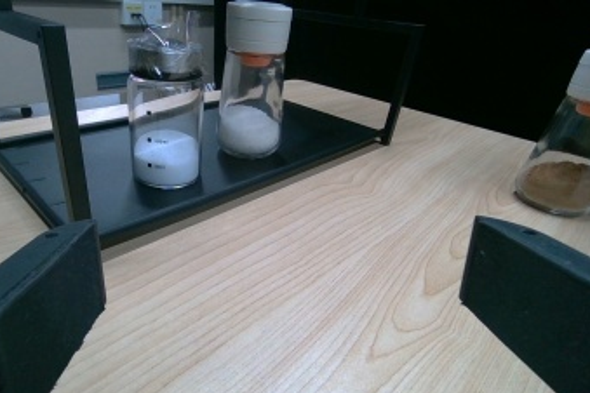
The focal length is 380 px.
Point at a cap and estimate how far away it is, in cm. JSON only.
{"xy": [258, 28], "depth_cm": 37.2}
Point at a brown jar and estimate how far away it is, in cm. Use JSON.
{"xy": [575, 138], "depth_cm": 36.1}
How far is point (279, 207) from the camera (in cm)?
37.7
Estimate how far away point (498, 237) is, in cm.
8.5
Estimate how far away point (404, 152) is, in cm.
53.1
